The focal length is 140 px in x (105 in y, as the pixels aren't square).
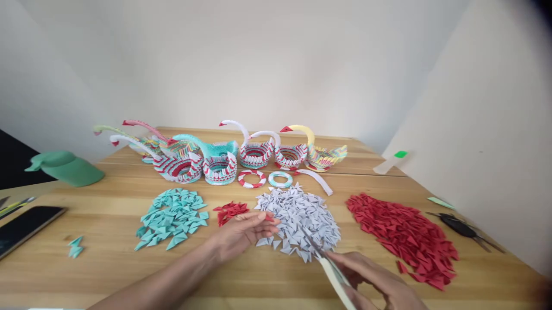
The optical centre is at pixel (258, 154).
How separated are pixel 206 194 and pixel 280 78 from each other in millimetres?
661

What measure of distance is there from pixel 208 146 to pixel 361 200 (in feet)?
1.89

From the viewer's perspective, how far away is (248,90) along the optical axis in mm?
591

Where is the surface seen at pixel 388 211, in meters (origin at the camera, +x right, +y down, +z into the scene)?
(0.365, 0.211, 0.379)

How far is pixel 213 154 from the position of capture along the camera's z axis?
0.54 metres

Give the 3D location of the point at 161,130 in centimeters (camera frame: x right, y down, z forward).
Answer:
(-52.8, -17.2, 74.0)

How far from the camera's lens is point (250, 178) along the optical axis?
476 millimetres

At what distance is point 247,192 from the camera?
424 mm

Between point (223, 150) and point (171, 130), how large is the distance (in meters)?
0.42

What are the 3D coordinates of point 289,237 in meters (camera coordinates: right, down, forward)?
(0.074, 0.255, 0.313)

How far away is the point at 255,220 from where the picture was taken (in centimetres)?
25.6

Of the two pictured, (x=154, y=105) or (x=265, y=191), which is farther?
(x=154, y=105)

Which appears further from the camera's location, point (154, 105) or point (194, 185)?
point (154, 105)

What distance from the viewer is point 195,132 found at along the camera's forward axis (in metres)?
0.77

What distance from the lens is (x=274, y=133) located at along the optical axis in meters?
0.42

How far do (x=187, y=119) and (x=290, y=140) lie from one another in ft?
1.78

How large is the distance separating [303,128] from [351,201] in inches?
13.31

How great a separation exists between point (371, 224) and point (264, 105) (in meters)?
0.66

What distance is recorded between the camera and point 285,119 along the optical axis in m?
0.65

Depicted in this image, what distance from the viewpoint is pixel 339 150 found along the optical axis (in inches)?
20.26
